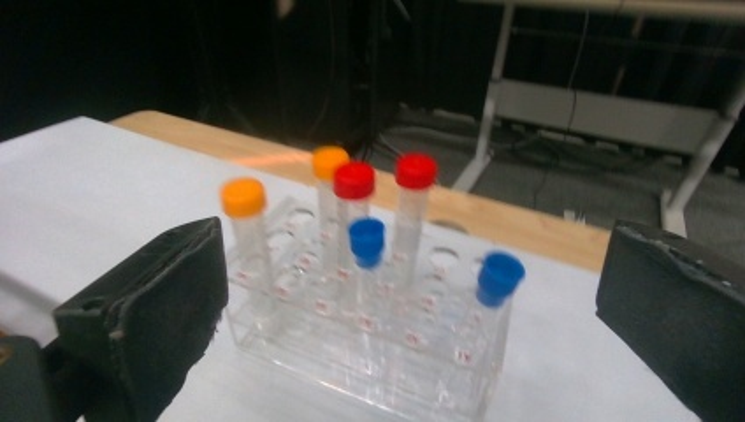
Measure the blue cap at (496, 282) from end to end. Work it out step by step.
Real size ~ 2.3 cm
Endpoints: (485, 305), (510, 255)
Apparent size = sqrt((510 - 485)**2 + (305 - 255)**2) = 56 px
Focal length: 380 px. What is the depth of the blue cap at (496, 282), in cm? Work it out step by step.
Depth = focal length * real size / apparent size = 380 * 2.3 / 56 = 15.6 cm
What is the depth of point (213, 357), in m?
0.24
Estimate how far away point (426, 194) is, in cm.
20.0
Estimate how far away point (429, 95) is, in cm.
218.1
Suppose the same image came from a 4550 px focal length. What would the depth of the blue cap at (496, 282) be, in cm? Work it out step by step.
Depth = focal length * real size / apparent size = 4550 * 2.3 / 56 = 186.9 cm
